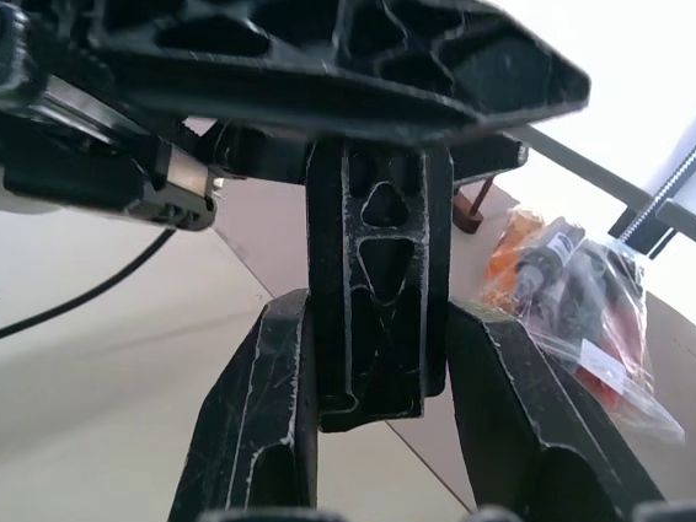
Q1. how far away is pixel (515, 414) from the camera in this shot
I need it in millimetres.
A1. 64

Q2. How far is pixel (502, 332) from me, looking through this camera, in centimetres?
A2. 7.6

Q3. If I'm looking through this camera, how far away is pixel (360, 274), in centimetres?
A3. 8.9

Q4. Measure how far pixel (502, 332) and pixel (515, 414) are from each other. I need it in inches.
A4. 0.6

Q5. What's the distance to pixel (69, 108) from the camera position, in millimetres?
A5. 82

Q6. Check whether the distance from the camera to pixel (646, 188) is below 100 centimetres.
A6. Yes

